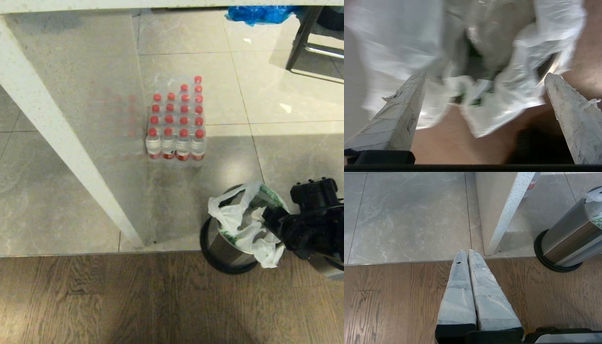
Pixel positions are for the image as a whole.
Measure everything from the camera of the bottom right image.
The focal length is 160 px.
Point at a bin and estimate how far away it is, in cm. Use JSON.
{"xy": [568, 241], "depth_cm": 61.8}
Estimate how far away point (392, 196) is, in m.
0.973
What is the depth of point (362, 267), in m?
0.798
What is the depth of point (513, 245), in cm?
82.6
